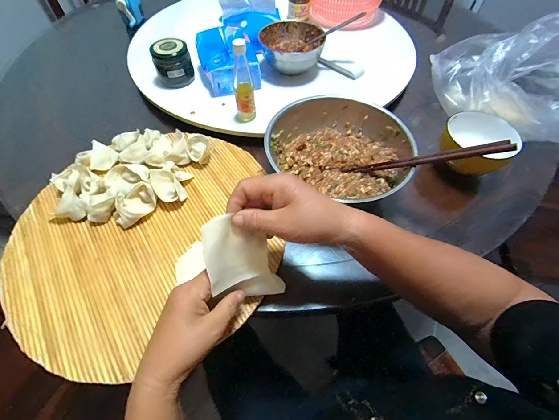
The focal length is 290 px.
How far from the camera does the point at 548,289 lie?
0.85m

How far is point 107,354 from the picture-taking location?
13.34 inches

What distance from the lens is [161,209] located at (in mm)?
440

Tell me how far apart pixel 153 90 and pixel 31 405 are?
0.75 metres

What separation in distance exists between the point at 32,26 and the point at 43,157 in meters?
1.21

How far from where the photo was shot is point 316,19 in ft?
2.55

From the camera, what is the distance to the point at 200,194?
0.46 meters

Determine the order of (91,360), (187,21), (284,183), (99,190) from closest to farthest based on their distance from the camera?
(284,183) → (91,360) → (99,190) → (187,21)

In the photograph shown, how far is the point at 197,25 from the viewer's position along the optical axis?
2.202 ft

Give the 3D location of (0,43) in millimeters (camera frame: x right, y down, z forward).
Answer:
(-1163, -691, 1195)

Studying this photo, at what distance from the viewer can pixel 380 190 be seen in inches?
17.10

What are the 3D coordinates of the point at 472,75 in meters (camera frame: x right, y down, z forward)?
(0.353, -0.247, 0.525)

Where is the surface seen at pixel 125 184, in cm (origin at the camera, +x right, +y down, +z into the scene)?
(-23.9, -3.9, 44.3)

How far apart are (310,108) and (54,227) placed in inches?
17.45

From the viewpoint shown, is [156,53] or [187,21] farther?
[187,21]

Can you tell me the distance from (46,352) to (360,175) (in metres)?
0.48

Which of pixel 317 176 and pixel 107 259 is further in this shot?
pixel 317 176

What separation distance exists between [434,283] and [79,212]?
47.5 cm

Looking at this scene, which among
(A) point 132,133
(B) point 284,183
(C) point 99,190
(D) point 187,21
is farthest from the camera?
(D) point 187,21

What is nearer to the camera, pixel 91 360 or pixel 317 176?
pixel 91 360

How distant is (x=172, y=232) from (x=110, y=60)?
0.58m

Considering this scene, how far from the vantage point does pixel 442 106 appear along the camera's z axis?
1.973 feet

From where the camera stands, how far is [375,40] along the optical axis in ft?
2.58
